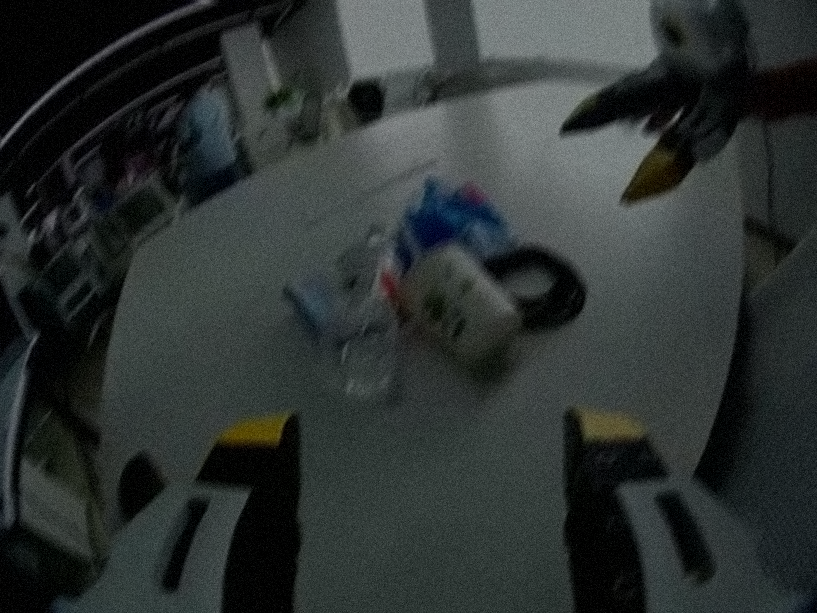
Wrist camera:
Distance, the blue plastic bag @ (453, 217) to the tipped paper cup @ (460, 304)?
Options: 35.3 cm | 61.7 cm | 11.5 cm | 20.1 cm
11.5 cm
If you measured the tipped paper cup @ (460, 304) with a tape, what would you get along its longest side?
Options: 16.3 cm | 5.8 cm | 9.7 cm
9.7 cm
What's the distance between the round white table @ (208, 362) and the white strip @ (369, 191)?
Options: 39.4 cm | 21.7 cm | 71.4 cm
39.4 cm
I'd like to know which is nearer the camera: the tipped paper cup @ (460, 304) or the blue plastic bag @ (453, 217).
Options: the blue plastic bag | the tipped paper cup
the tipped paper cup
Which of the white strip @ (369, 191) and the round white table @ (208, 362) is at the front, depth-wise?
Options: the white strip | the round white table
the round white table
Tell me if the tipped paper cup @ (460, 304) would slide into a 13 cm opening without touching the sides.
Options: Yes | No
Yes
